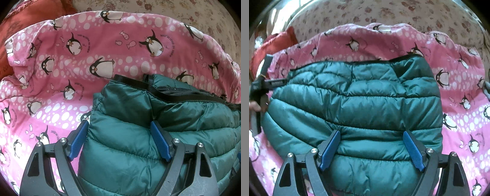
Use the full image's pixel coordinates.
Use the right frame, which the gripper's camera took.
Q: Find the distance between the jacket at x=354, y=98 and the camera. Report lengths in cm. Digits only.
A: 12.4
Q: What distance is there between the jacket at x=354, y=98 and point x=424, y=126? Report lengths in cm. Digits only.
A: 10.2
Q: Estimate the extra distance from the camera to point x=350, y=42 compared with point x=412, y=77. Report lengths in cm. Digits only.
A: 10.0
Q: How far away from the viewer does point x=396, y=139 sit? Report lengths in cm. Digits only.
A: 11.0
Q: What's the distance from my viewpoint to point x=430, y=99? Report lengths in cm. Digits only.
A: 11.0
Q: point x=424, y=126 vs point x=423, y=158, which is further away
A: point x=424, y=126
